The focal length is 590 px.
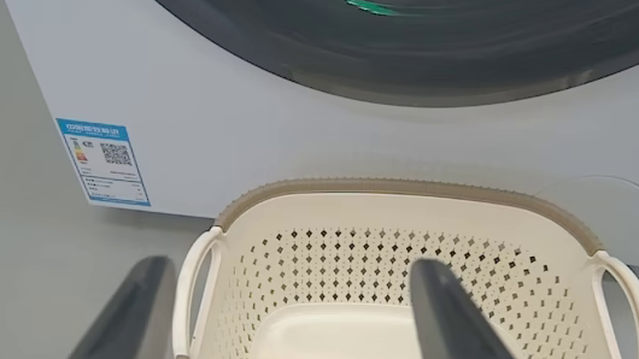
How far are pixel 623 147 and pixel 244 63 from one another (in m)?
0.295

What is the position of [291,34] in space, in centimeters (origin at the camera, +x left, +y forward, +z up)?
(1.8, 37.5, 9.0)

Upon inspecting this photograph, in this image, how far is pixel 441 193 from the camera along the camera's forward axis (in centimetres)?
46.1

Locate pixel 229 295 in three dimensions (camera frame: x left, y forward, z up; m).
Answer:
(0.067, 0.435, -0.088)

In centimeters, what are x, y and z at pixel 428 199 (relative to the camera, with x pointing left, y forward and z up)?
(-8.5, 46.3, -1.6)

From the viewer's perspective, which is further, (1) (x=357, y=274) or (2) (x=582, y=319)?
(1) (x=357, y=274)

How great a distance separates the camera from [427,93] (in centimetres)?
39.5

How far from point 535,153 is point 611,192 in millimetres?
78

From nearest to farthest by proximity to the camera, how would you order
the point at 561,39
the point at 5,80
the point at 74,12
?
the point at 561,39 → the point at 74,12 → the point at 5,80

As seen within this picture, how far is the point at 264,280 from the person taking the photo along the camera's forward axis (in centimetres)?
49.2

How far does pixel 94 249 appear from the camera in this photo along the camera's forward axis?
0.589 metres

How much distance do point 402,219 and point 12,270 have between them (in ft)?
1.263

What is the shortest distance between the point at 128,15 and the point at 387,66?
0.648 ft

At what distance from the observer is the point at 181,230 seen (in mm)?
613

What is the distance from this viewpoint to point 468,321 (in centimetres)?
8.5

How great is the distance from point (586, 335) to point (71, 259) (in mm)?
467

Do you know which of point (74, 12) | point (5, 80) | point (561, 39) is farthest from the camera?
point (5, 80)

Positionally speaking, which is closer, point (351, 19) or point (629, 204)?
point (351, 19)

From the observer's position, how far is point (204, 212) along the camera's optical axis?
0.580m

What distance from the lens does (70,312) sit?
0.535 m

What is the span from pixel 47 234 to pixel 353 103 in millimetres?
359

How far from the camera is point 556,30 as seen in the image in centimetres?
34.9

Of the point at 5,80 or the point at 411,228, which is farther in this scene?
the point at 5,80
